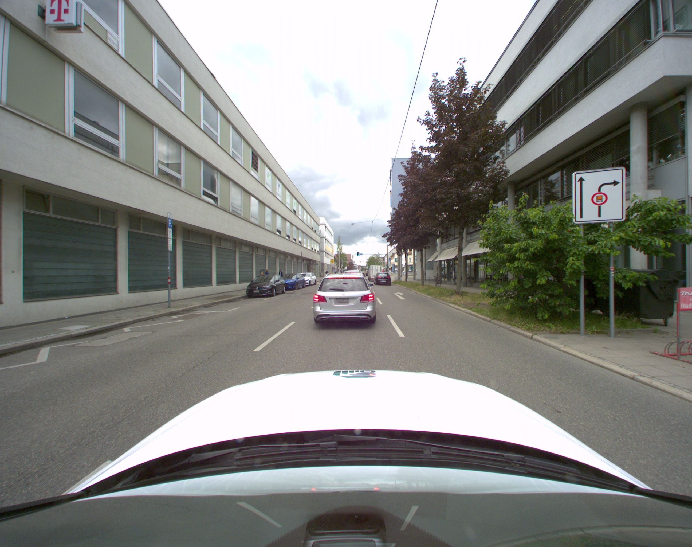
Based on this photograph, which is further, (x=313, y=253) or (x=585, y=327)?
(x=313, y=253)

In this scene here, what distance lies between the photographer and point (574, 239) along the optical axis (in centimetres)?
571

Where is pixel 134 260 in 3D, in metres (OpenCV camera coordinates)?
(-9.54, -0.50, 11.41)

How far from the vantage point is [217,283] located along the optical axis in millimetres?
18335

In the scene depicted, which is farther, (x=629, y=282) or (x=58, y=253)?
(x=58, y=253)

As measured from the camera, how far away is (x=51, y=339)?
243 inches

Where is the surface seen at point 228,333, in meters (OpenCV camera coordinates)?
(-3.18, 1.58, 6.73)

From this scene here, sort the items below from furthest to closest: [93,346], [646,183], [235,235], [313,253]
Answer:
1. [313,253]
2. [235,235]
3. [646,183]
4. [93,346]

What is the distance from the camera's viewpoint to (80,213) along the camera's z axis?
35.3 ft

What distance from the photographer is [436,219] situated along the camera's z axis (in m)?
18.1

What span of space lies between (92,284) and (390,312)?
443 inches

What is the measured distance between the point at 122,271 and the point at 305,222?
34431mm

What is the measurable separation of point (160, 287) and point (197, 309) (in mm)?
2952

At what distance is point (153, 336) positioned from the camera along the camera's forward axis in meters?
6.72

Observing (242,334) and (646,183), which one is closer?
(242,334)

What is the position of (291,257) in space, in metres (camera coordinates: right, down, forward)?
(-8.63, -2.07, 37.63)

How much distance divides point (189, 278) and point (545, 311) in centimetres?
1681

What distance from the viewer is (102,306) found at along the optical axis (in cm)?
994

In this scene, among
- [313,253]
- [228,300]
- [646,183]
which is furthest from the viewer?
[313,253]

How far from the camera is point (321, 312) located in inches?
269

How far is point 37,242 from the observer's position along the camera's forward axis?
314 inches

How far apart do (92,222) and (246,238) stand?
10.0m

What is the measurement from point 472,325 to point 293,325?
5.26 meters
